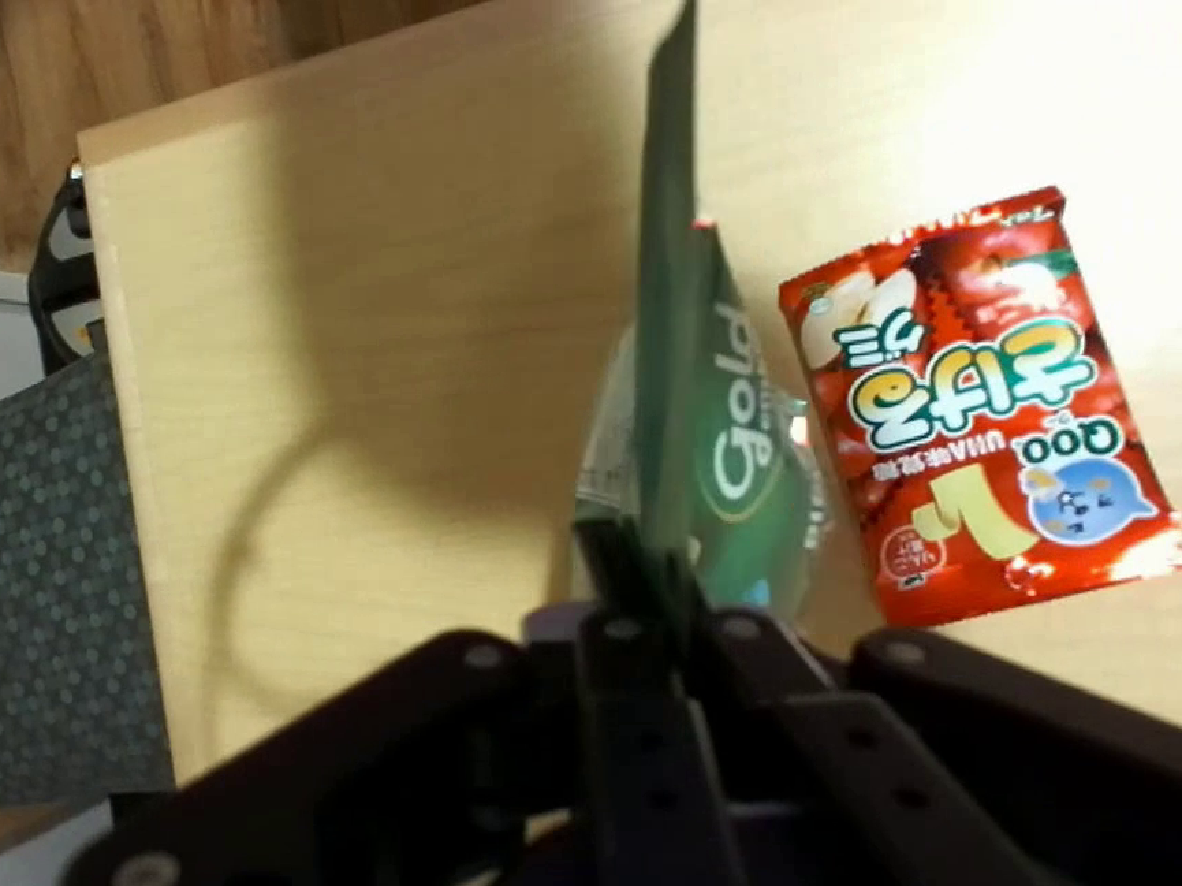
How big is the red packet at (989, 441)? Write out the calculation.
Physical size ≈ 14.4 cm
Endpoints: (919, 227), (1042, 600)
Size in pixels = √((1042 - 919)² + (600 - 227)²) = 393 px
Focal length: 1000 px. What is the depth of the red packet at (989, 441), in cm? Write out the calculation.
Depth = focal length · physical size / size in pixels = 1000 · 14.4 / 393 = 36.6 cm
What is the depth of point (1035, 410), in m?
0.355
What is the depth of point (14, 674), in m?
0.943
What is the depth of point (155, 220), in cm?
50.8
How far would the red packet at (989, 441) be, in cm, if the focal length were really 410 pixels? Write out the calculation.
Depth = focal length · physical size / size in pixels = 410 · 14.4 / 393 = 15.0 cm
